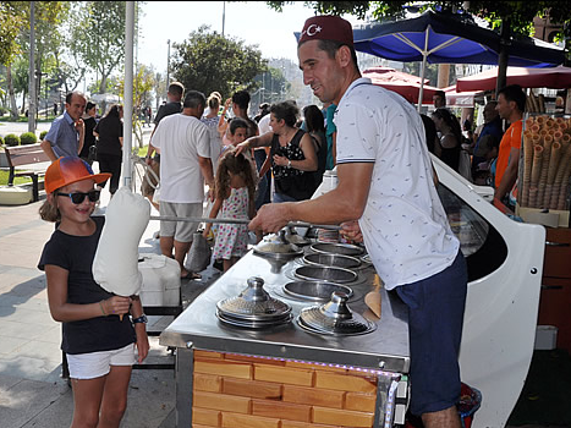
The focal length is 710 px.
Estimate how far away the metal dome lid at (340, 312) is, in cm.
283.2
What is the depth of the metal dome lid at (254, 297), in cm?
291.4
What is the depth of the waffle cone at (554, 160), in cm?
542.8
